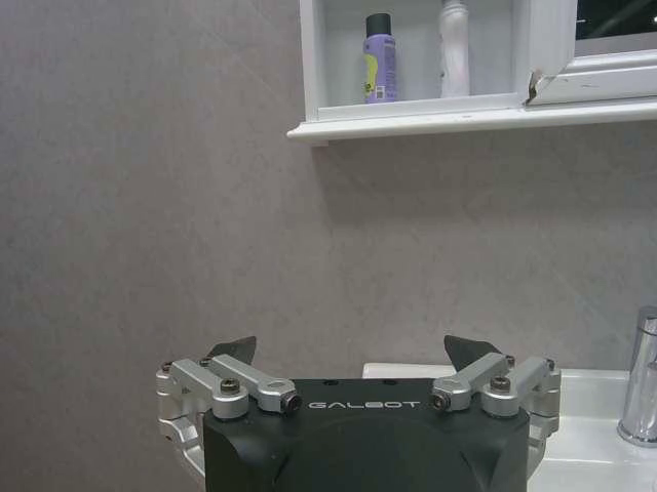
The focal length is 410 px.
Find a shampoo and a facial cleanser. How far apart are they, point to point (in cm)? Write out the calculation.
Shampoo: at (379, 58), depth ≈ 54.3 cm
Facial cleanser: at (455, 50), depth ≈ 53.2 cm
Gap across the image ≈ 9.9 cm
Depth gap = 54.3 − 53.2 = 1.1 cm
Distance = √(gap across the image² + depth gap²) = √(9.9² + 1.1²) = 10.0 cm
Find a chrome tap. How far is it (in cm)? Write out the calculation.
Position in the image: (642, 378)
Edge pixels: (636, 327), (636, 444)
Size in the image = 444 − 327 = 117 px
Physical size ≈ 16.8 cm
Depth = focal length × physical size ÷ size in the image = 410 × 16.8 ÷ 117 = 58.9 cm
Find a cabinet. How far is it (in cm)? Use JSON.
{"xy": [412, 121], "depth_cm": 49.9}
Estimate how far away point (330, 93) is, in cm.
62.1
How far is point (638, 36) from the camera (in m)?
0.494
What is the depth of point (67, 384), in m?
0.844
